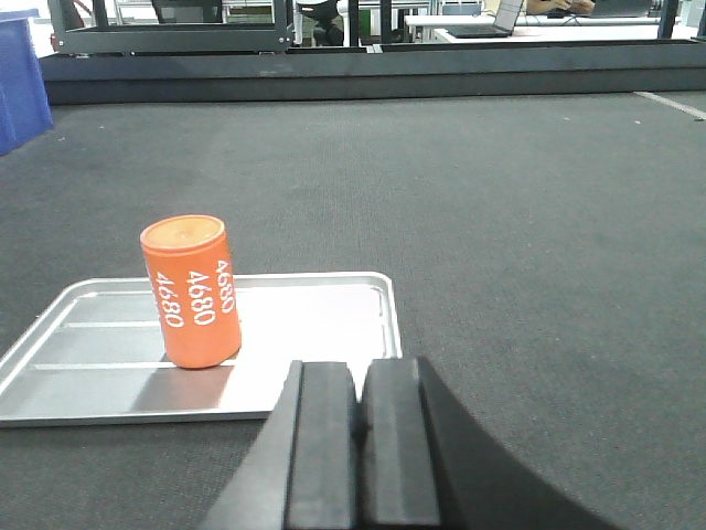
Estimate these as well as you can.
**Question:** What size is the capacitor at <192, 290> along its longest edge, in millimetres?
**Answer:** Approximately 92 millimetres.

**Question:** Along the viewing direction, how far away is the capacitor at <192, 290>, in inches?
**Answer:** It's roughly 11.8 inches from the lens.

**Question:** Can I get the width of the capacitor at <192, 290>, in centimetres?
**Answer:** That'd be about 4.4 centimetres.

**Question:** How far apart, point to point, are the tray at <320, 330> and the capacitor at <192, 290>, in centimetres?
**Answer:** Roughly 9.4 centimetres in a straight line.

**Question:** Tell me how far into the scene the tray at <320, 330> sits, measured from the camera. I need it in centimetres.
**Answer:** Depth: 35.9 centimetres.

